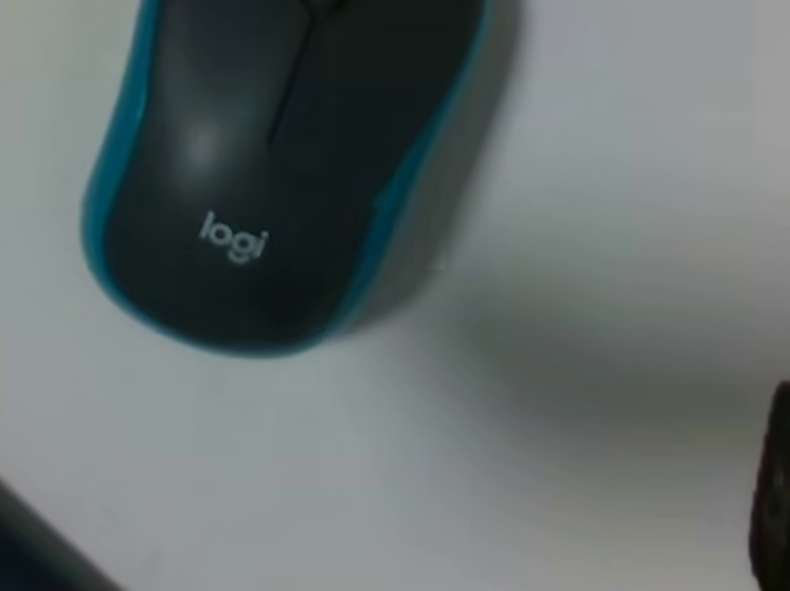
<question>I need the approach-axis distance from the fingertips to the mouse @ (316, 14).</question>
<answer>0.086 m.</answer>
